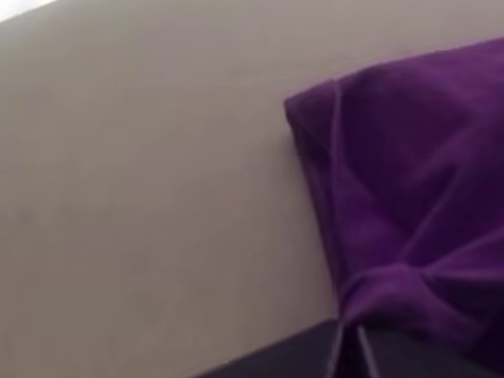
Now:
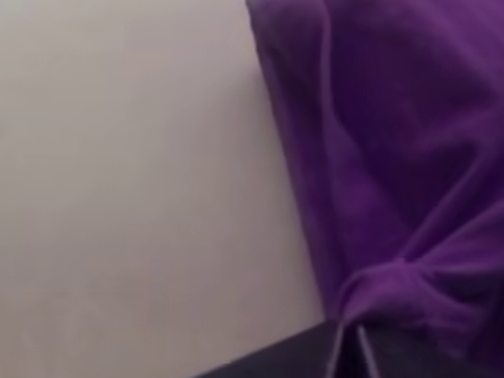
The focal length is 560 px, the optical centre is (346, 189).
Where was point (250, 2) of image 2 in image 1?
[287, 103]
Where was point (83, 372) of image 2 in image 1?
out of view
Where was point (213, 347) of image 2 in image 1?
out of view
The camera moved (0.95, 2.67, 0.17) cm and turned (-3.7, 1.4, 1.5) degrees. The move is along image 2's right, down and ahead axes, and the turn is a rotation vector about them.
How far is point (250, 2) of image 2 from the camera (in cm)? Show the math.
Match in image 1: (287, 103)
Lens distortion: too large to triangulate
Estimated depth ≈ 19.0 cm
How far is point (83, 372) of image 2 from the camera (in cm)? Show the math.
Match in image 1: out of view, so can't triangulate
Estimated depth ≈ 13.7 cm
